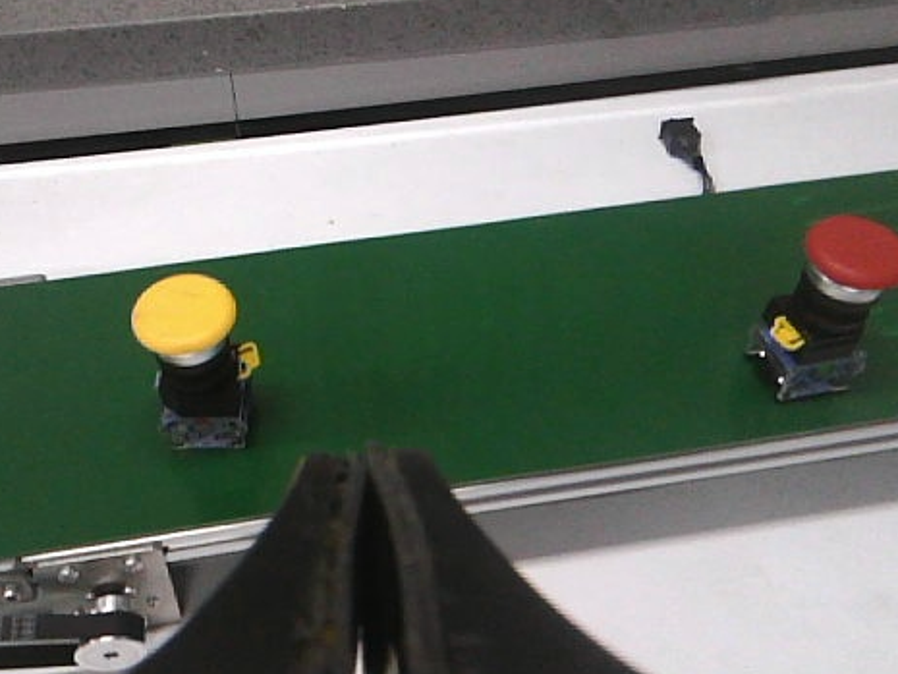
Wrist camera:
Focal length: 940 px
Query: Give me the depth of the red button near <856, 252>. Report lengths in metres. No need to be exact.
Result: About 0.37 metres from the camera.
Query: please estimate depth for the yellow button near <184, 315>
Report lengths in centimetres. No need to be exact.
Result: Somewhere near 35 centimetres.
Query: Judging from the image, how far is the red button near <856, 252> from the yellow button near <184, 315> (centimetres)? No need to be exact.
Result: Somewhere around 26 centimetres.
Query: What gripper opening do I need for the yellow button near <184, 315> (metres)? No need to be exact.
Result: Best guess: 0.04 metres.
